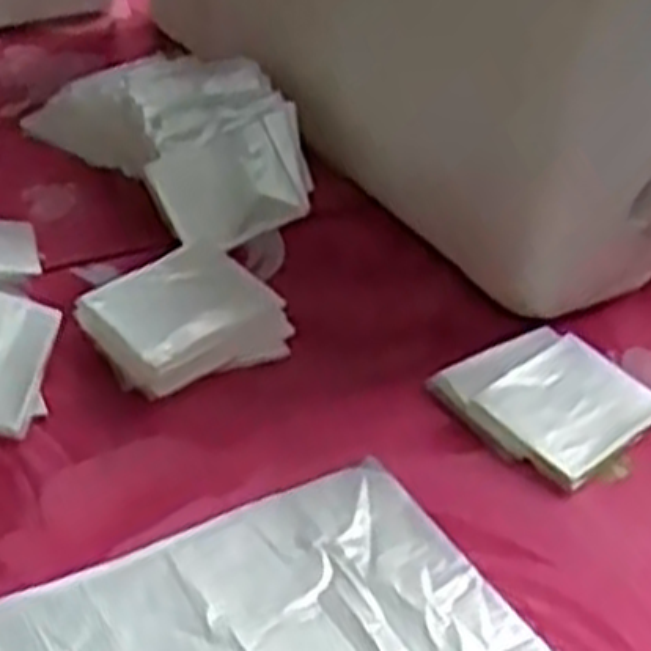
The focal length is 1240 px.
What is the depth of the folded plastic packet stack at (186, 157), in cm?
77.4
